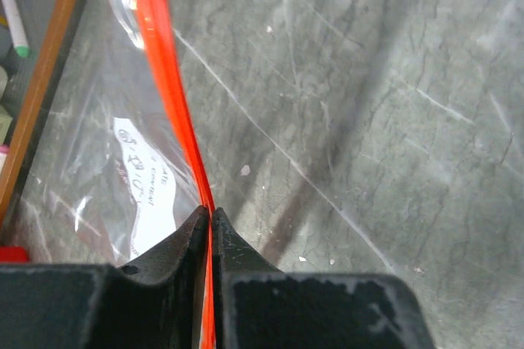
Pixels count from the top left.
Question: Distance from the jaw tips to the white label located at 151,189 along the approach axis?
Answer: 8 cm

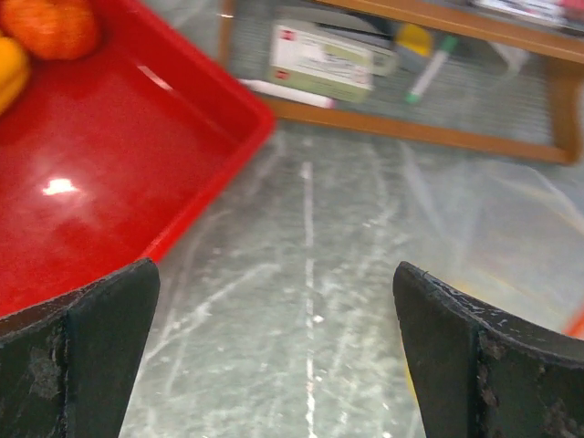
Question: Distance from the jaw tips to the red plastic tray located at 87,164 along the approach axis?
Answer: 21 cm

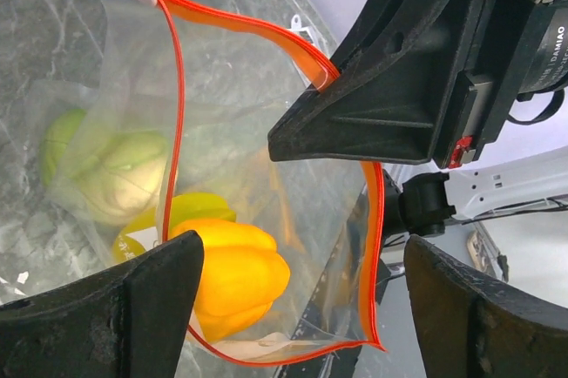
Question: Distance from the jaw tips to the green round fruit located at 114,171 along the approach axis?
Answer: 10 cm

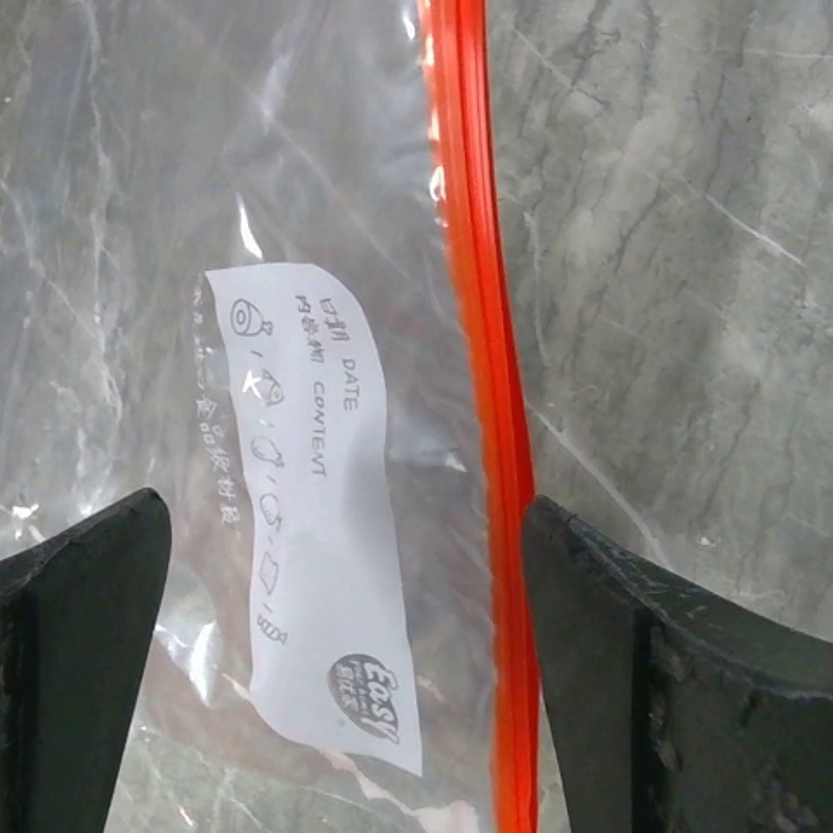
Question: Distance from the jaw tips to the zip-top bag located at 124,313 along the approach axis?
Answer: 13 cm

